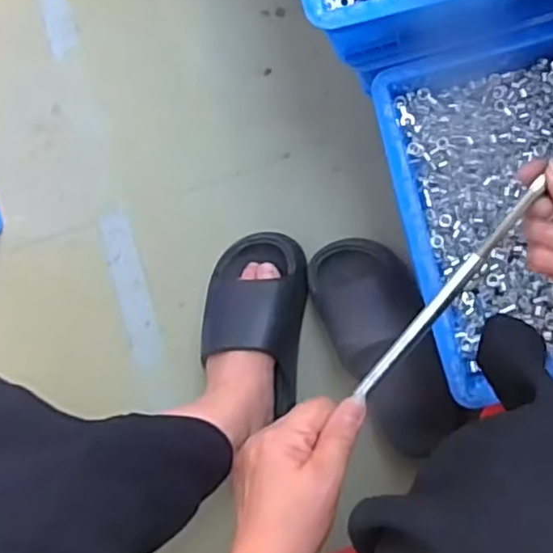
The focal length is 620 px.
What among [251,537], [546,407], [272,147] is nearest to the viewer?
[546,407]

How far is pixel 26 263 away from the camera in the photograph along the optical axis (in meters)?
0.849

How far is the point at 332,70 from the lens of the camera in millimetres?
756

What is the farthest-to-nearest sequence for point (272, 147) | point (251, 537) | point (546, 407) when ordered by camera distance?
point (272, 147) → point (251, 537) → point (546, 407)

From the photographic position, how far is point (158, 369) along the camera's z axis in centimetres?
81.5

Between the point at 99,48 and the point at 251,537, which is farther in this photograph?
the point at 99,48

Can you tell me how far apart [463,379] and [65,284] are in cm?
51.2

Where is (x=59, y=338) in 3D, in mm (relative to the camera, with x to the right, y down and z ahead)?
(-240, 60, 828)

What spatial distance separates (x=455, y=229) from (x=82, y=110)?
0.529 metres

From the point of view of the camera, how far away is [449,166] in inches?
22.59

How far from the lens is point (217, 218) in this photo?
809mm

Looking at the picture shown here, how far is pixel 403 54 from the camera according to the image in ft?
1.734

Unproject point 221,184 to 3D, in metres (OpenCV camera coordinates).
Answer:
(-0.062, -0.122, 0.809)

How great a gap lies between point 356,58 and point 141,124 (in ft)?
1.251

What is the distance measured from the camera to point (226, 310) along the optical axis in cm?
72.4

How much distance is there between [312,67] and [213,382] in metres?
0.388

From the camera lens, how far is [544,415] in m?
0.247

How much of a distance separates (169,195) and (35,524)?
45.3 centimetres

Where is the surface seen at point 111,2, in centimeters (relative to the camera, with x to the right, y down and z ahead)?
(-21.1, -36.4, 83.3)

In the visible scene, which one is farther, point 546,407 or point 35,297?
point 35,297

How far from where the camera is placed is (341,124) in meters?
0.760

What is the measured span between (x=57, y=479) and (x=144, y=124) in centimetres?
48.2
